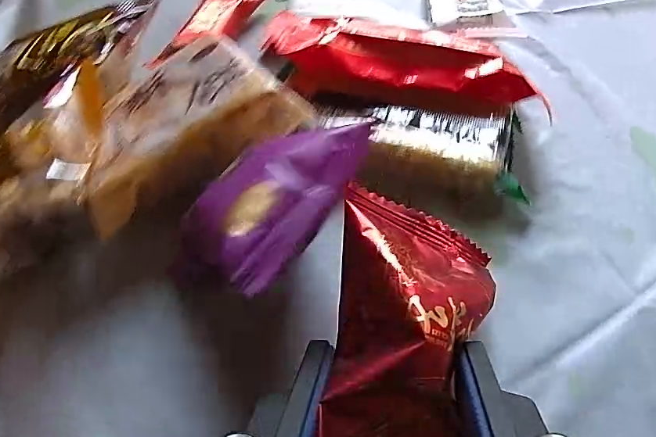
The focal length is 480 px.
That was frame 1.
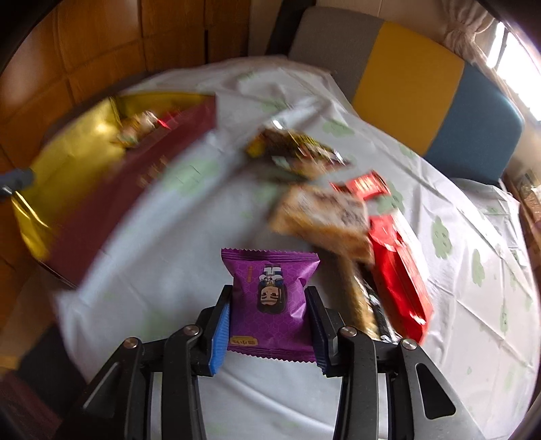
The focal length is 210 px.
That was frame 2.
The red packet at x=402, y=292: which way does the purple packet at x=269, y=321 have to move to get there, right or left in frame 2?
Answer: Right
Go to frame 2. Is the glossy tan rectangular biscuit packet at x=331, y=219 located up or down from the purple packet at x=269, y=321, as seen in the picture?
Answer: Up
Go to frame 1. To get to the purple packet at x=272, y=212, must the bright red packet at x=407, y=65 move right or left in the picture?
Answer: Left
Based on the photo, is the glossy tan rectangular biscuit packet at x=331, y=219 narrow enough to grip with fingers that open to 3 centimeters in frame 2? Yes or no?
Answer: No
